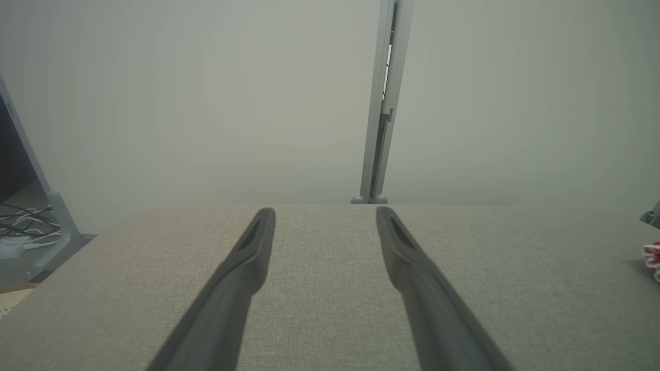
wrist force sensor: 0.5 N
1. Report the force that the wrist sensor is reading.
0.5 N
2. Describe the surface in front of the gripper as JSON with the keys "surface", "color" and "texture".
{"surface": "flat tabletop", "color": "greyish beige", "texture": "finely speckled"}
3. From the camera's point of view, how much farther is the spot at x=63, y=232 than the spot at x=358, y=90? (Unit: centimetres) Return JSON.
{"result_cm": 12.8}
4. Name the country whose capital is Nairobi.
Kenya
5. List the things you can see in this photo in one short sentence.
I can see two gripper fingers, a greyish tabletop, a metal post against a pale wall, some cables at the left, and a red and white object at the right edge.
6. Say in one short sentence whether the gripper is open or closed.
The gripper is open.
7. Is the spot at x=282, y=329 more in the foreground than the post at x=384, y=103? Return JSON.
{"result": true}
